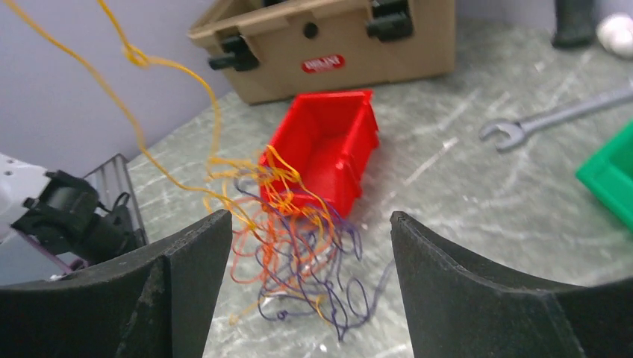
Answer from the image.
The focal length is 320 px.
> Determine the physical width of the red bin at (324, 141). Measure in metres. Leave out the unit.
0.13
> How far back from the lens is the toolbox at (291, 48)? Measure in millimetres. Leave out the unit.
534
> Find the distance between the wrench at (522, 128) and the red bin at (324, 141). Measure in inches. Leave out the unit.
11
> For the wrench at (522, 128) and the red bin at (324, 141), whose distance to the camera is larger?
red bin
